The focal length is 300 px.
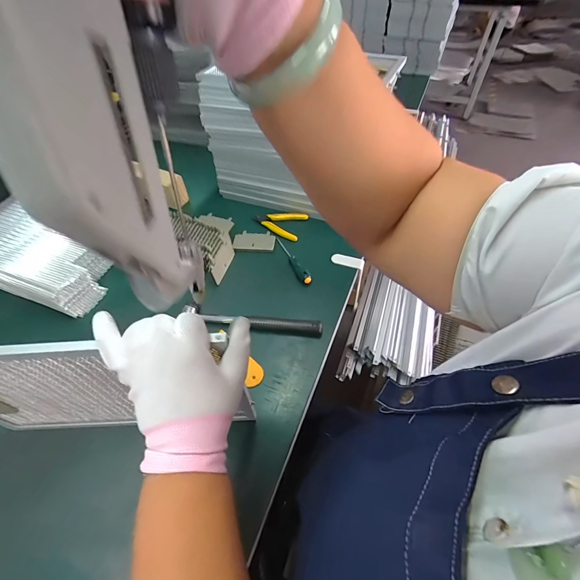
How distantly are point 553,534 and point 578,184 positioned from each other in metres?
0.206

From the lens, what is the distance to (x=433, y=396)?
0.227m

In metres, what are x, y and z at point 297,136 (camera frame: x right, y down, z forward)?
(0.005, -0.101, 0.200)

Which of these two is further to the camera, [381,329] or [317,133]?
[381,329]

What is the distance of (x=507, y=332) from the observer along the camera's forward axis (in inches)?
8.21

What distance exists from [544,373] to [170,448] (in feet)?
0.833

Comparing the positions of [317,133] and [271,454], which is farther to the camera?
[271,454]

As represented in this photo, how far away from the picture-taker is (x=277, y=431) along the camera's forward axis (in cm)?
41.4

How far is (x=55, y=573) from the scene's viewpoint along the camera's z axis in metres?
0.334

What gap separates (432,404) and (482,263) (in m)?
0.106

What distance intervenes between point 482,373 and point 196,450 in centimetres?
21.3

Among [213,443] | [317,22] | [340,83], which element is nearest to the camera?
[317,22]

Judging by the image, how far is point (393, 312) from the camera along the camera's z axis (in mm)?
582

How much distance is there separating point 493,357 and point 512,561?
0.382 ft

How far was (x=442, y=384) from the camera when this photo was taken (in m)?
0.228

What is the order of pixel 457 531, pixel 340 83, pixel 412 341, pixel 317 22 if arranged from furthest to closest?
1. pixel 412 341
2. pixel 340 83
3. pixel 317 22
4. pixel 457 531

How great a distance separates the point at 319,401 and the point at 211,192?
1.728 feet

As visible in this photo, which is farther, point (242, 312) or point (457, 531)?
point (242, 312)

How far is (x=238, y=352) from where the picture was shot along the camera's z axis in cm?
26.9

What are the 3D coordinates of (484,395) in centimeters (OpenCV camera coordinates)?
(12.5, 6.7, 19.5)

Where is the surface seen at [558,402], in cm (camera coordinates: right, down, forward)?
(14.5, 6.1, 16.4)

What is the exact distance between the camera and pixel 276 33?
0.159 meters

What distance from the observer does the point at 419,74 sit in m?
1.202
